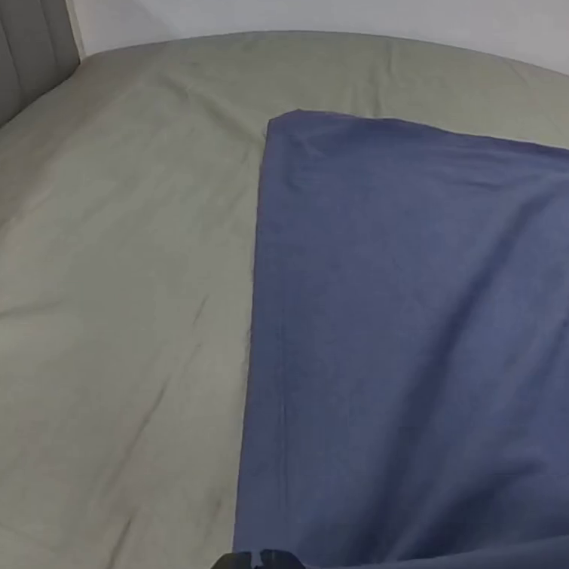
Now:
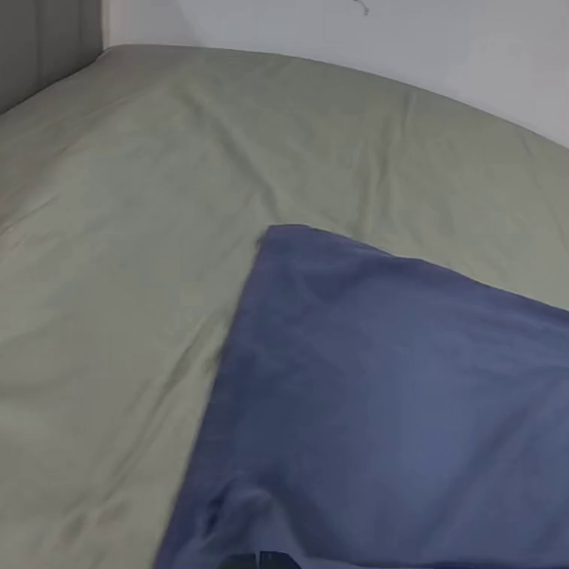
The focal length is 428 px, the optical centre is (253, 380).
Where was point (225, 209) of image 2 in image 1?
[223, 168]
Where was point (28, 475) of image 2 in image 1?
[53, 446]
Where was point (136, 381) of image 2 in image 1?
[154, 337]
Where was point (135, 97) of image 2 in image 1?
[118, 93]
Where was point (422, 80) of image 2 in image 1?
[400, 29]
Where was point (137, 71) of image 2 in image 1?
[116, 71]
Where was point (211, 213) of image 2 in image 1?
[210, 174]
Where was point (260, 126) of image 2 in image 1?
[246, 93]
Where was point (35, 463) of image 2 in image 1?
[59, 433]
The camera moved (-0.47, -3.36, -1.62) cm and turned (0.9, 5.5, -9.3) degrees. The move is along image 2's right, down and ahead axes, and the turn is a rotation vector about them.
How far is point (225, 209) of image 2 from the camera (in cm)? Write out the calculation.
Match in image 1: (223, 168)
Lens distortion: too large to triangulate
Estimated depth ≈ 37.5 cm
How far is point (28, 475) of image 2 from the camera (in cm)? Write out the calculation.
Match in image 1: (53, 446)
Lens distortion: too large to triangulate
Estimated depth ≈ 21.2 cm
